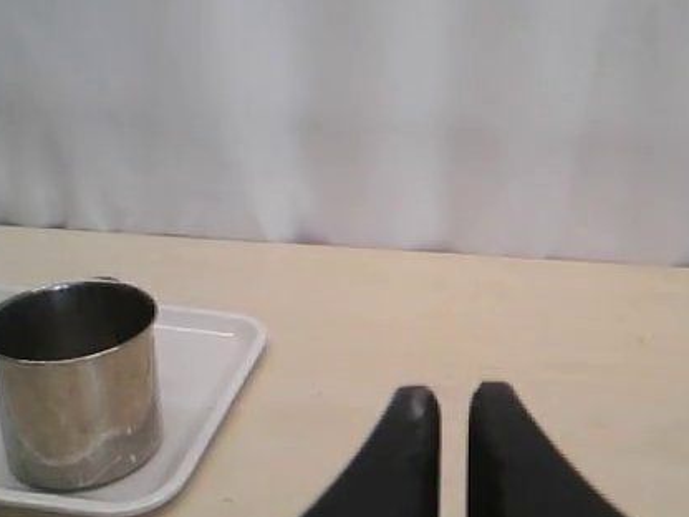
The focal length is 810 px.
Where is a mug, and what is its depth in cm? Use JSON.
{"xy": [88, 385], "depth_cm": 39.4}
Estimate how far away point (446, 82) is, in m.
0.663
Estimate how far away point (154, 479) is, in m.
0.429
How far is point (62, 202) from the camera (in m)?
0.715
